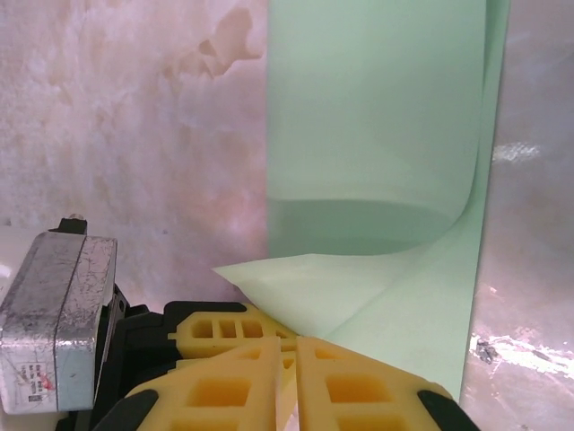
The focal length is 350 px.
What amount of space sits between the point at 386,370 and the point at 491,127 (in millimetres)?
87

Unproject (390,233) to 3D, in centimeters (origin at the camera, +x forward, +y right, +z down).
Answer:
(14.0, 4.1, 0.6)

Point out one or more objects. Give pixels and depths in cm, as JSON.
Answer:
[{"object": "sheet", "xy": [377, 136], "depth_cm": 13.7}]

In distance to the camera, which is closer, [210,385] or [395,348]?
[210,385]

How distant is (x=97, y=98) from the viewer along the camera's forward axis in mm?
267

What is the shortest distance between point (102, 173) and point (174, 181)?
0.318 feet

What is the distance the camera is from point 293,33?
0.15 m

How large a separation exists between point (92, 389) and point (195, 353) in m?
0.06

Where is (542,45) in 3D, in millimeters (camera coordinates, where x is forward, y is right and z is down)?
(102, 74, -51)

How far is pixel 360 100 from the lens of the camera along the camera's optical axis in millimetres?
138

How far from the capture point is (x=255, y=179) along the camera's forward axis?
0.591 ft

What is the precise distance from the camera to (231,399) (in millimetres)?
71

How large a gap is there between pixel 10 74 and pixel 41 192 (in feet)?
0.43

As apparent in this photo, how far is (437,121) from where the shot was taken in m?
0.12

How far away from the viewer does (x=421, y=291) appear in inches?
5.36

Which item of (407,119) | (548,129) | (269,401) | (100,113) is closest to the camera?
(269,401)

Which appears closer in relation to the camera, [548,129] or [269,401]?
[269,401]

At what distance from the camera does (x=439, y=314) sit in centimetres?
13.3
